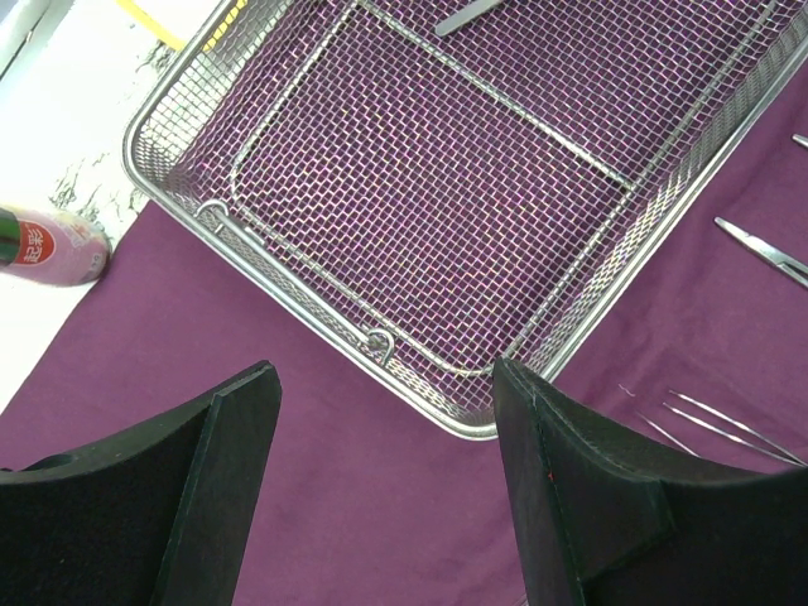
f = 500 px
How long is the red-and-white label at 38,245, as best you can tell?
2.3cm

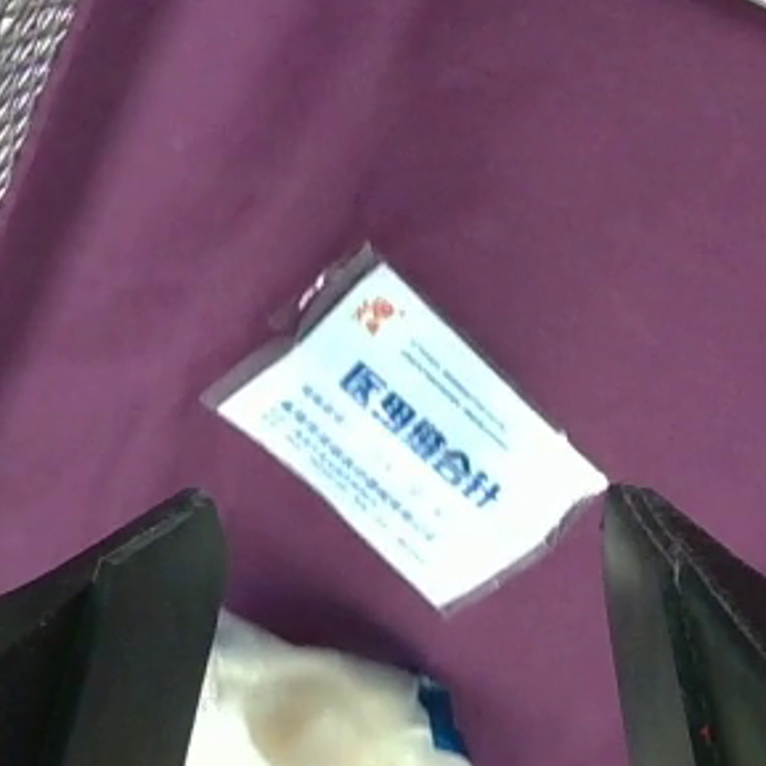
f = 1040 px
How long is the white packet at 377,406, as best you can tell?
6.7cm

